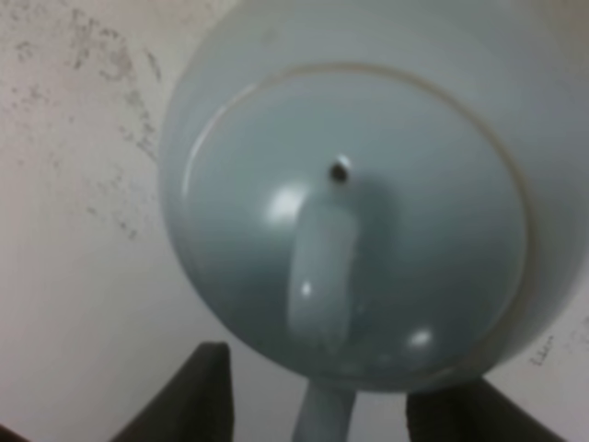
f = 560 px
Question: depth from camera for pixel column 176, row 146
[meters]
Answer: 0.164 m

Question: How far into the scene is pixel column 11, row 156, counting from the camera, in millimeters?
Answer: 185 mm

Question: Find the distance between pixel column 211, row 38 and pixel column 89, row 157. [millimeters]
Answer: 58 mm

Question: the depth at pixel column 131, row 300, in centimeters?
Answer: 19.8 cm

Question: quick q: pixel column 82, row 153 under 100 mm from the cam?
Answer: no

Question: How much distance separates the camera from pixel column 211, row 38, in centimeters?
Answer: 14.8 cm

